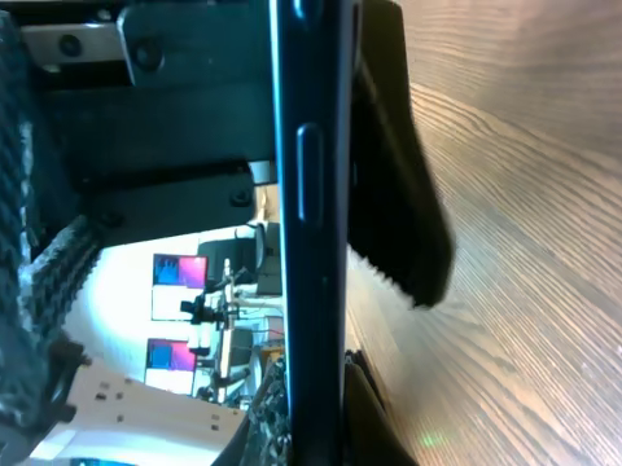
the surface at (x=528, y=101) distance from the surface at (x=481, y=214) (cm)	10
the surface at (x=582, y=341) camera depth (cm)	26
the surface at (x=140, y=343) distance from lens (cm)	316
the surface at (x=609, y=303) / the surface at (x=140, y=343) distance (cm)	334
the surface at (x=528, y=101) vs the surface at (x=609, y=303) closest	surface at (x=609, y=303)
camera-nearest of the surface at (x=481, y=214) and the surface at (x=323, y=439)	surface at (x=323, y=439)
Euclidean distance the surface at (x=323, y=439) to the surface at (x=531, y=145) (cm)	32
